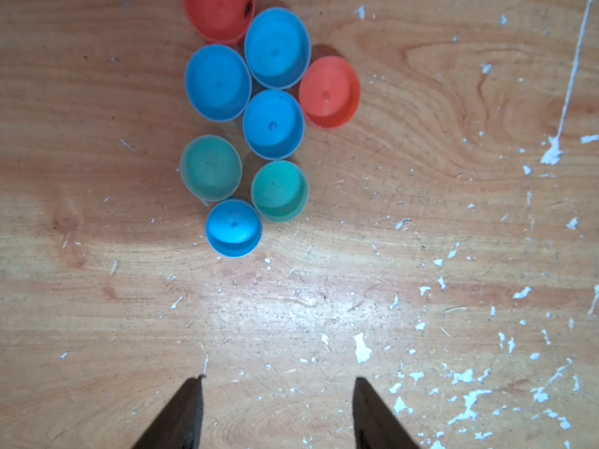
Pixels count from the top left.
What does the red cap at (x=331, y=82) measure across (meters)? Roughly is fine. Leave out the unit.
0.03

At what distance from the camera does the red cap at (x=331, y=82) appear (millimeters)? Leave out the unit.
119

